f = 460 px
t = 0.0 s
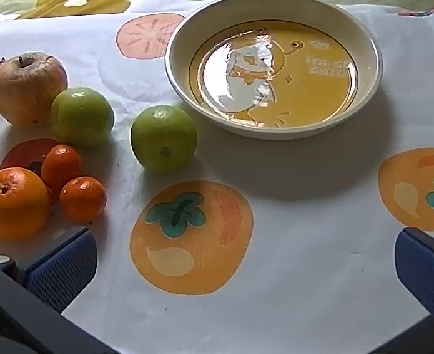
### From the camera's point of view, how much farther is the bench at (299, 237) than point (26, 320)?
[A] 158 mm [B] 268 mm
[B] 268 mm

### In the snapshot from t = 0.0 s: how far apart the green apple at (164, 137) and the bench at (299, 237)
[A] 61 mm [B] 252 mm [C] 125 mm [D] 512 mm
[C] 125 mm

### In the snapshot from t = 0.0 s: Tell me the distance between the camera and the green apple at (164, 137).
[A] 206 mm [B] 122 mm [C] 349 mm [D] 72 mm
[C] 349 mm

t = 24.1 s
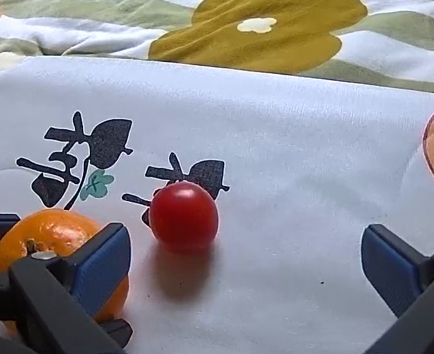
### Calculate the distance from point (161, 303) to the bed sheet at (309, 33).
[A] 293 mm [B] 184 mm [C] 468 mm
[C] 468 mm

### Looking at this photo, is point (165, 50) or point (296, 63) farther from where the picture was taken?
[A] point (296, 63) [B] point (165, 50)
[B] point (165, 50)

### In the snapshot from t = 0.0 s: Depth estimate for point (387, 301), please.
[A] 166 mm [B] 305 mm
[B] 305 mm

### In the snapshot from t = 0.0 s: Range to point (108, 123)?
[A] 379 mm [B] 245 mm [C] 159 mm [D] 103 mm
[A] 379 mm

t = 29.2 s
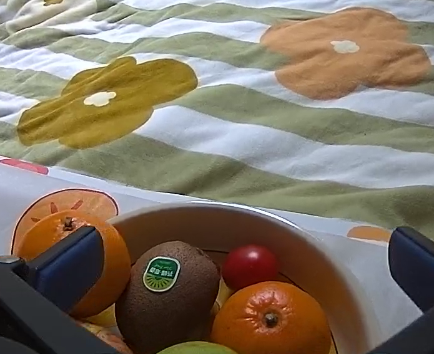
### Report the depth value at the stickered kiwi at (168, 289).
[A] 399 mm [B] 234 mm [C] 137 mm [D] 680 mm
[B] 234 mm

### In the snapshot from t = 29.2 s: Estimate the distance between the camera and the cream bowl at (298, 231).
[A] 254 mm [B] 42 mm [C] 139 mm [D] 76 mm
[A] 254 mm

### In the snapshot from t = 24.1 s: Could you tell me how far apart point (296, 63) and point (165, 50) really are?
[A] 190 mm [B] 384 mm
[A] 190 mm

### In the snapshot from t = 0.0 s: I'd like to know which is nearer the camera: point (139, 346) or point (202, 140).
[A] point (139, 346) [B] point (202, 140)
[A] point (139, 346)

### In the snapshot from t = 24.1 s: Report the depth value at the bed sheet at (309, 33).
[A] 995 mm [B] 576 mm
[B] 576 mm

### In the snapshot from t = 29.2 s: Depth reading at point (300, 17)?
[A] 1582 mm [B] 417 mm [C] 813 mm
[C] 813 mm

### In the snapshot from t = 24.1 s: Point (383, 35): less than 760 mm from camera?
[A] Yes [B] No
[A] Yes

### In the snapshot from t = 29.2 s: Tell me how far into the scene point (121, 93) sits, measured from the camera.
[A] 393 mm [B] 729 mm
[B] 729 mm

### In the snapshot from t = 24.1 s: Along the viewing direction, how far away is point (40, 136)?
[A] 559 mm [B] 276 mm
[B] 276 mm

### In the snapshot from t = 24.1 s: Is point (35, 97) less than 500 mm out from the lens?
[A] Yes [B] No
[A] Yes

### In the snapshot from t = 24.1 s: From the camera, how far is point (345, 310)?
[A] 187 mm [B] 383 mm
[A] 187 mm

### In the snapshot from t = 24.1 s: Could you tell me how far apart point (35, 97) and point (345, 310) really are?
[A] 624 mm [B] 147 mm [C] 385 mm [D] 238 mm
[D] 238 mm

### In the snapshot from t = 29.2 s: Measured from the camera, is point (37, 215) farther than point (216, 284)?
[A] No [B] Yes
[B] Yes

